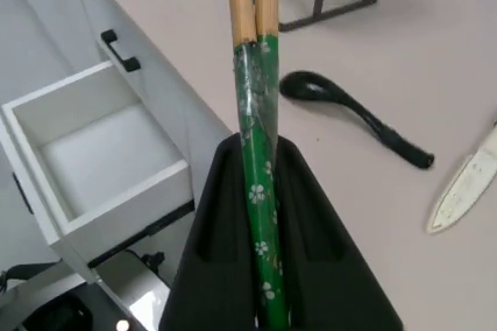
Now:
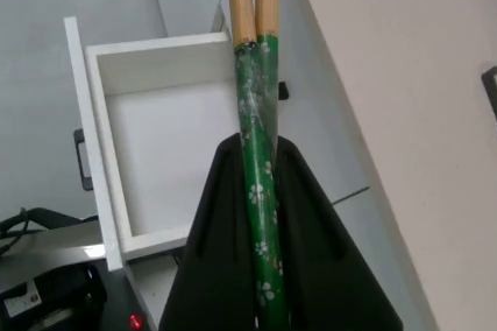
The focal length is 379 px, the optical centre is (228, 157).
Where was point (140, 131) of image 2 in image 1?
[74, 163]
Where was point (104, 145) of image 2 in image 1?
[30, 166]
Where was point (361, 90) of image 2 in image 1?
[144, 17]
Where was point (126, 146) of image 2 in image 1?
[65, 178]
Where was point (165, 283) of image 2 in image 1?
[142, 288]
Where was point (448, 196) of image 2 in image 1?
[220, 54]
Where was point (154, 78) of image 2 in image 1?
[71, 117]
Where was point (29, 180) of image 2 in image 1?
[13, 260]
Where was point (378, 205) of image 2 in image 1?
[172, 77]
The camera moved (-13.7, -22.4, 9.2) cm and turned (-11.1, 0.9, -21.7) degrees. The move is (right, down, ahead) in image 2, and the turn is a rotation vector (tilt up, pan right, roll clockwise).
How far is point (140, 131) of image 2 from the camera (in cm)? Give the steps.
In image 1: (74, 163)
Lens distortion: small
Corrected for the turn = (74, 163) rotated by (11.1, -0.9, 21.7) degrees = (85, 29)
Shift in y = 29 − 131 = -102 px
Pixels from centre = 29 − 157 = -128 px
Depth = (focal length × move down − pixels from centre × move ahead) / shift = (379 × (-22.4) − (-128) × 9.2) / (-102) = (-8489.6 − (-1177.6)) / (-102) = -7312 / (-102) = 71.7 cm
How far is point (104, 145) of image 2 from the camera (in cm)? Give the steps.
In image 1: (30, 166)
Lens distortion: small
Corrected for the turn = (30, 166) rotated by (11.1, -0.9, 21.7) degrees = (41, 15)
Shift in y = 15 − 145 = -130 px
Pixels from centre = 15 − 157 = -142 px
Depth = (focal length × move down − pixels from centre × move ahead) / shift = (379 × (-22.4) − (-142) × 9.2) / (-130) = (-8489.6 − (-1306.4)) / (-130) = -7183.2 / (-130) = 55.3 cm
